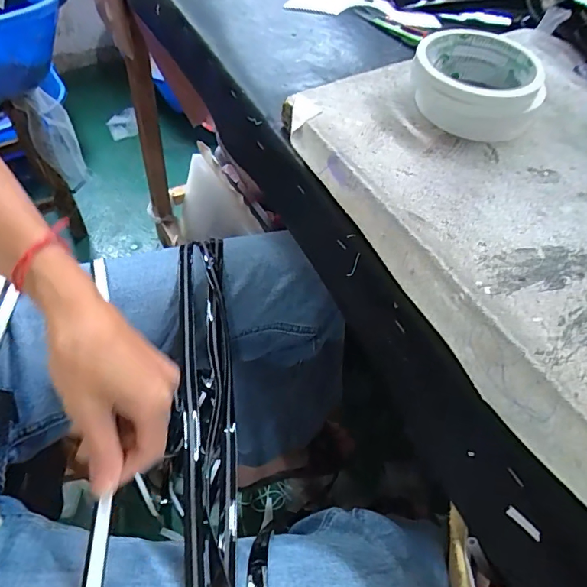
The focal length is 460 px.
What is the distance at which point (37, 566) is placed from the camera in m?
0.290

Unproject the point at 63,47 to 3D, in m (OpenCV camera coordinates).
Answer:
(-0.834, -0.895, 1.674)

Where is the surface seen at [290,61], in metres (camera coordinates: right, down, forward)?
(-0.003, -0.219, 0.435)

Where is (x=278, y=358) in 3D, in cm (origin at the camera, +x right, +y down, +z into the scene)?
(-1.7, 7.2, 51.2)

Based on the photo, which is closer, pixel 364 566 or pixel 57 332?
pixel 57 332

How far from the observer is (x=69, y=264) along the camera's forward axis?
0.285 m

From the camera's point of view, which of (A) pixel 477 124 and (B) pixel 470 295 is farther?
(A) pixel 477 124

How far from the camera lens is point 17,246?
27.4 centimetres

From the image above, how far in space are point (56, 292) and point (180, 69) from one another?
352 mm

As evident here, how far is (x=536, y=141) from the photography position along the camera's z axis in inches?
13.52

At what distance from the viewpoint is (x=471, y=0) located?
500 mm

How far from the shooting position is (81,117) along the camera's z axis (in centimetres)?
147.6

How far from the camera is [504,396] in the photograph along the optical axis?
0.788 ft

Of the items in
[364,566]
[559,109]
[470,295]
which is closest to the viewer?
[470,295]

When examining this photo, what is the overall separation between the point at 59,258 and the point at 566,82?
1.396ft

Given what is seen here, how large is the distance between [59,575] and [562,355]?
0.321 metres

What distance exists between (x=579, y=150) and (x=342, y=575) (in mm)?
338

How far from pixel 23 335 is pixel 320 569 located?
284mm

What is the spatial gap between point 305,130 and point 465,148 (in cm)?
11.7

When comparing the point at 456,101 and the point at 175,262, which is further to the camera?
the point at 175,262

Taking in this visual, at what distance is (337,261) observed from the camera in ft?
1.124

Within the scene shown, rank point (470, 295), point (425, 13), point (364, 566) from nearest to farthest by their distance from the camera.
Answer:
1. point (470, 295)
2. point (364, 566)
3. point (425, 13)

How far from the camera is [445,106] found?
0.326m
